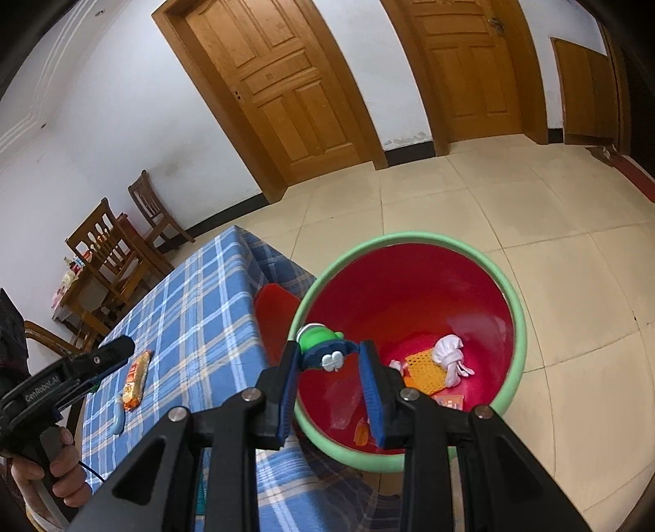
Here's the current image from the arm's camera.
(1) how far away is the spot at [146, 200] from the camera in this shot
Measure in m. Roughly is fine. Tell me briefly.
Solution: The z-distance from the camera to the spot at [146, 200] is 1.89 meters.
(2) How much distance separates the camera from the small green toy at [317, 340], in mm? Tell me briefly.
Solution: The small green toy at [317, 340] appears at a camera distance of 123 millimeters.
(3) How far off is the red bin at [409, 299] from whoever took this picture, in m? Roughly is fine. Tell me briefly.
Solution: The red bin at [409, 299] appears at a camera distance of 0.35 meters.
